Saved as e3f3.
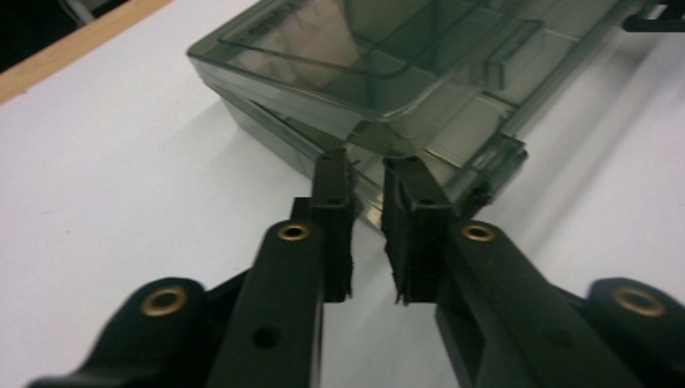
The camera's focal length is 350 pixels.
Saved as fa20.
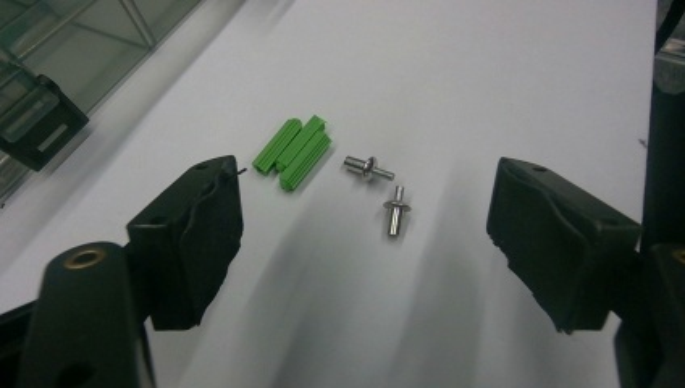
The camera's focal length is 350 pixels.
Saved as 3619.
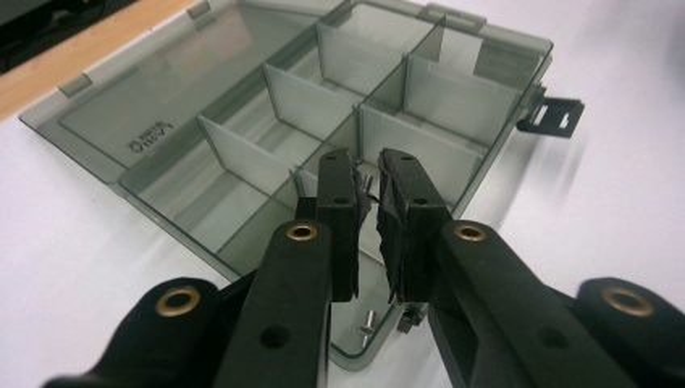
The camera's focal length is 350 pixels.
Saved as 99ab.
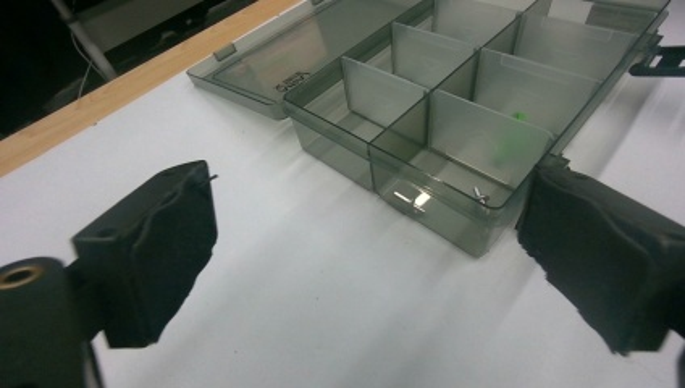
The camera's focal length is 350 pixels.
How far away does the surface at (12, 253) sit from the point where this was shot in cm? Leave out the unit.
21

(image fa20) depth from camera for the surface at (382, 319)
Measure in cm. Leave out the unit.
10

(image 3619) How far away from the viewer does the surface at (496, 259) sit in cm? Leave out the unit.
7

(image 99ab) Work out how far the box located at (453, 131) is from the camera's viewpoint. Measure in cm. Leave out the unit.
19

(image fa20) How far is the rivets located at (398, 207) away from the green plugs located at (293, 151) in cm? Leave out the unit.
4

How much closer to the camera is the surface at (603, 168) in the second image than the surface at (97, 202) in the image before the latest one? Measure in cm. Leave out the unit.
7

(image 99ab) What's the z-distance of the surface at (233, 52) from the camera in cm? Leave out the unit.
31

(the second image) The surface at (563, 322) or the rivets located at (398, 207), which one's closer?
surface at (563, 322)

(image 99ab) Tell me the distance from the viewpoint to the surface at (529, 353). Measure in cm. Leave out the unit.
14

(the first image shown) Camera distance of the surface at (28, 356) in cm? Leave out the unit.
14

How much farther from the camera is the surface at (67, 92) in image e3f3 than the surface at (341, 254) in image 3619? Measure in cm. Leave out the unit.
16

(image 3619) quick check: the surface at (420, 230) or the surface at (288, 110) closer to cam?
surface at (420, 230)

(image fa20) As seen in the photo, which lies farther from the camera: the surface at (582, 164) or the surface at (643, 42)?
surface at (643, 42)

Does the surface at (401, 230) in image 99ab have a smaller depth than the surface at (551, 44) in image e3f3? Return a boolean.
false

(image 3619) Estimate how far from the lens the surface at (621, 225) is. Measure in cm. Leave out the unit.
17

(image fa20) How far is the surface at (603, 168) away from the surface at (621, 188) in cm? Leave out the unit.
1

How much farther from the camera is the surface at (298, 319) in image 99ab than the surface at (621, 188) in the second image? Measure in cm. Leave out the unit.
3

